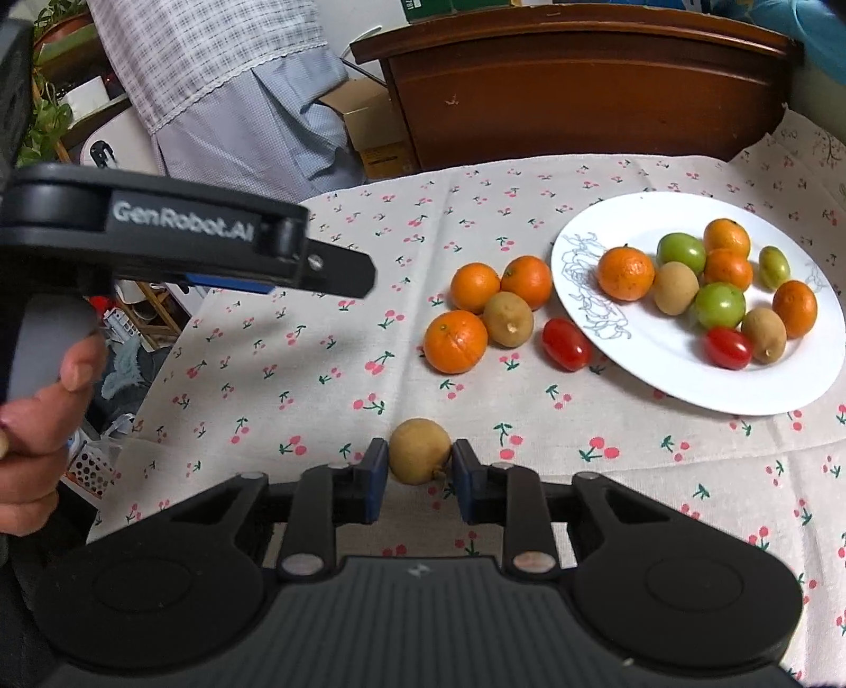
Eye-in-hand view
**Camera-to-red tomato located at <568, 347> range? Report lengths in m. Round it. Reply in plain English.**
Close to 0.18 m.

**Grasp planning: width of the orange located at <456, 335>? Report lengths in m. Round it. Reply in plain English.**
About 0.03 m, judging by the image.

**What's the depth of the orange located at <456, 335> in this frame? Report lengths in m. Round it. Reply in plain English.**
About 0.19 m from the camera.

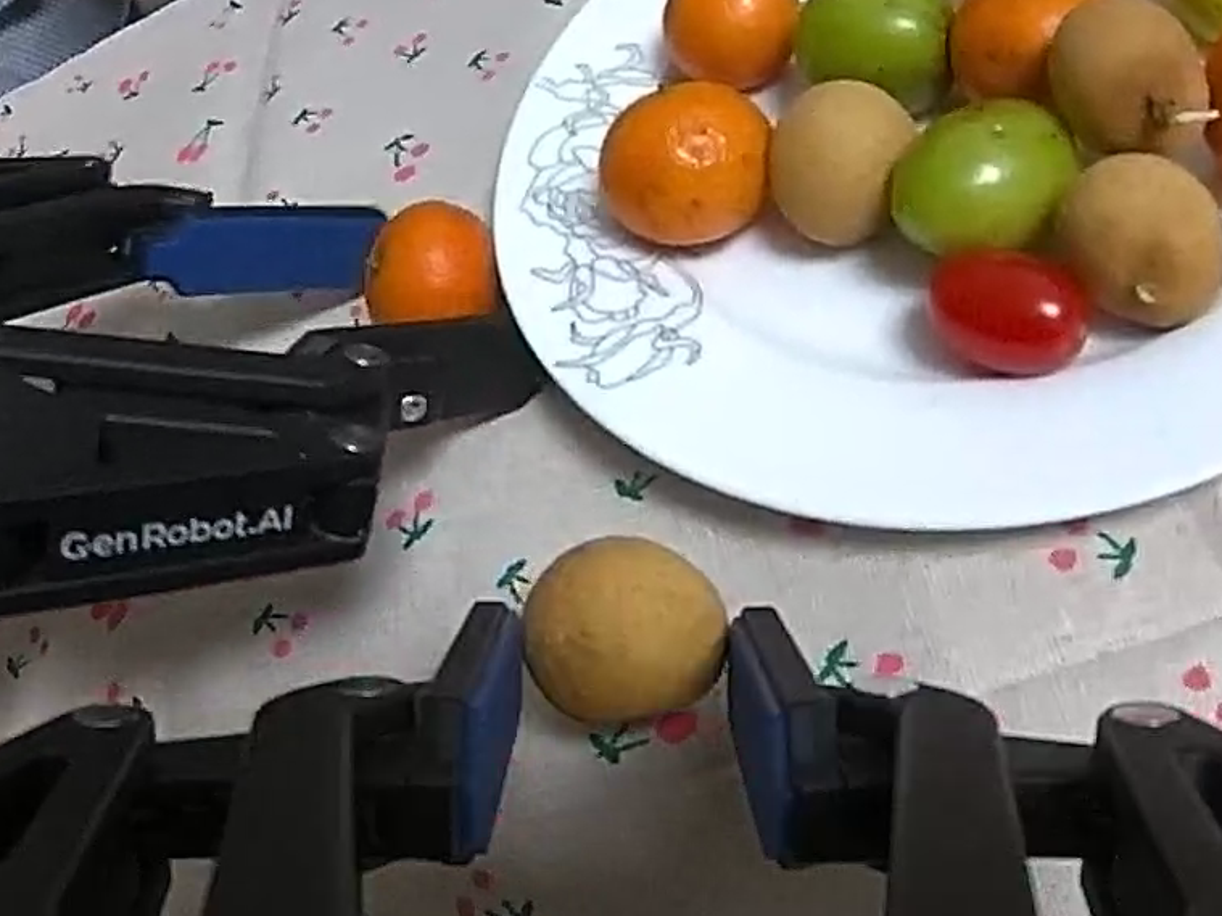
**Camera-to-white plate located at <780, 369> range? Report lengths in m. Round it. Reply in plain English.**
Close to 0.20 m.

**What's the depth of the orange located at <681, 158> in this frame? Report lengths in m. Round it. Reply in plain English.**
About 0.21 m from the camera.

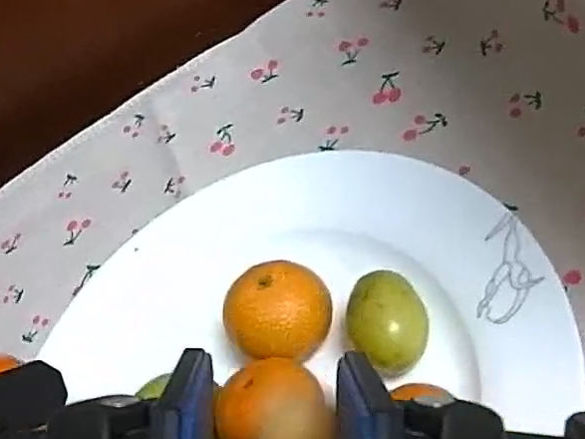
**Camera-to-green fruit located at <385, 321> range? Report lengths in m. Round it. Reply in plain English.**
Close to 0.21 m.

**What's the depth of the orange located at <274, 307> in this frame? Report lengths in m. Round it. Reply in plain English.**
About 0.22 m from the camera.

